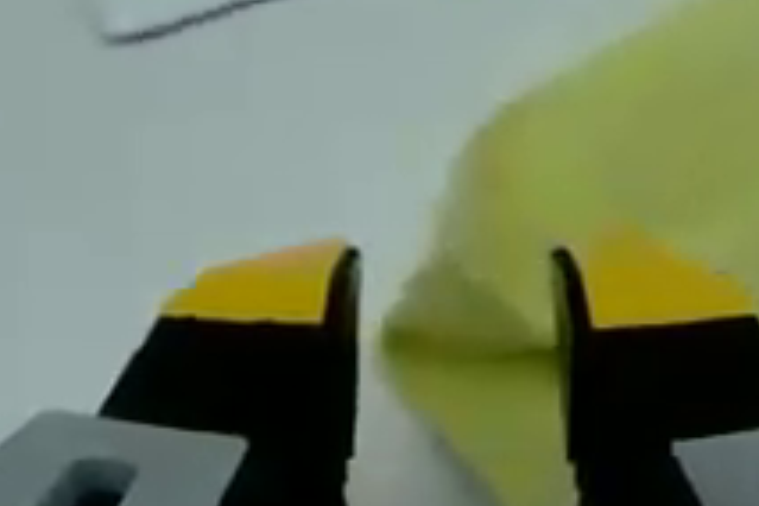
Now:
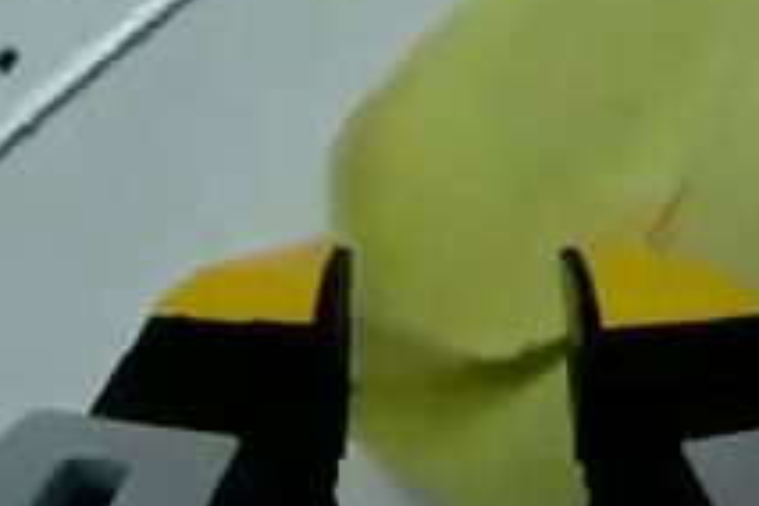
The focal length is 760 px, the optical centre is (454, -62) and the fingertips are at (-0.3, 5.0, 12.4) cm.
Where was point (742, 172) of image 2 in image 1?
out of view
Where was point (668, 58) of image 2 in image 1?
[752, 161]
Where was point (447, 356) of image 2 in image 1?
[527, 339]
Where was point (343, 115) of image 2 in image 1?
[469, 133]
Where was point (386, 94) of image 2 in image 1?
[498, 127]
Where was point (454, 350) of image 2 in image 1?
[535, 334]
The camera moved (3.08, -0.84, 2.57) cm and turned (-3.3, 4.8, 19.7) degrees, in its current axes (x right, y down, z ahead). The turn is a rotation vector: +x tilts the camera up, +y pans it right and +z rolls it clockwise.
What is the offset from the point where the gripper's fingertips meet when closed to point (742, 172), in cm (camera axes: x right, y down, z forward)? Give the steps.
Same point in image 1: out of view, so can't triangulate
Depth ≈ 16.4 cm
Right of the camera ≈ 6.8 cm
Down from the camera ≈ 5.5 cm
From the fingertips = (right, down, depth) - fingertips = (6.8, 5.5, 16.4) - (-0.3, 5.0, 12.4) = (7.1, 0.5, 4.0) cm
Would the fingertips close on that exact spot? no
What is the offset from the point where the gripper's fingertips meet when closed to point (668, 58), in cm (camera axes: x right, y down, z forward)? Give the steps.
Same point in image 1: (752, 161)
Lens distortion: too large to triangulate
Depth ≈ 18.8 cm
Right of the camera ≈ 5.5 cm
Down from the camera ≈ 3.1 cm
From the fingertips = (right, down, depth) - fingertips = (5.5, 3.1, 18.8) - (-0.3, 5.0, 12.4) = (5.8, -1.9, 6.4) cm
Would the fingertips close on that exact spot? no
